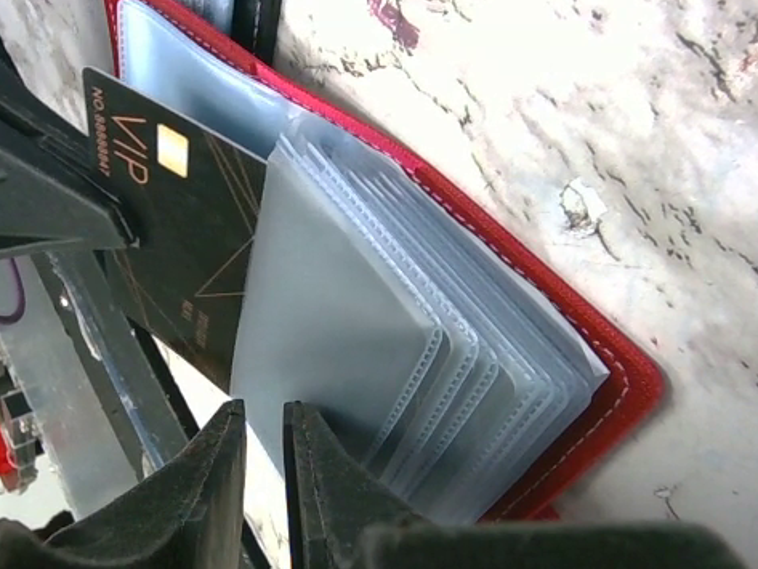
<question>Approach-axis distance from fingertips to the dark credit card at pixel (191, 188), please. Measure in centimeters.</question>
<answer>4 centimeters.</answer>
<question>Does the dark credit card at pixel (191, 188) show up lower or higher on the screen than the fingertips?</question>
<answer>Higher.</answer>
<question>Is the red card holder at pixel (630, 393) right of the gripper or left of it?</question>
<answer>Right.</answer>
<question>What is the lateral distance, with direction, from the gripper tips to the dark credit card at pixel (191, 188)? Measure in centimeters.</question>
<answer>Left by 2 centimeters.</answer>
